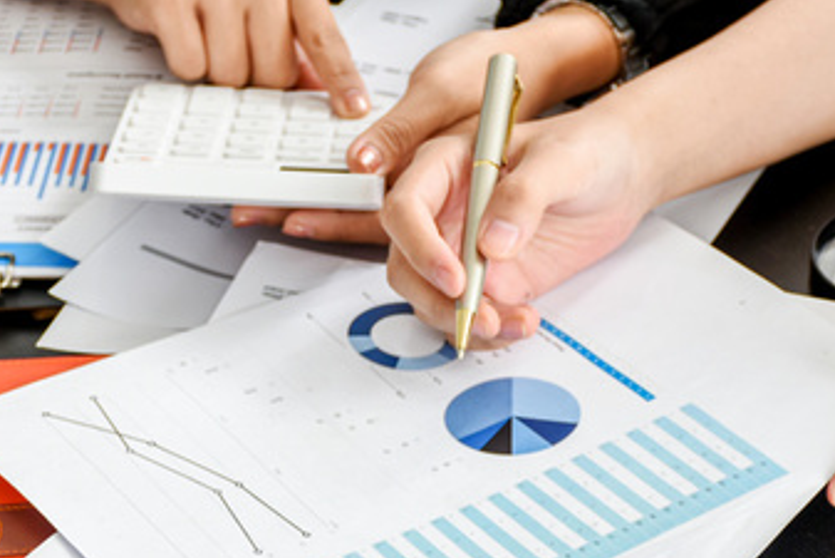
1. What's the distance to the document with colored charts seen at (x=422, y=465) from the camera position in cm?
76.6
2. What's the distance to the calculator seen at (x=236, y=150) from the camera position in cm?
89.2
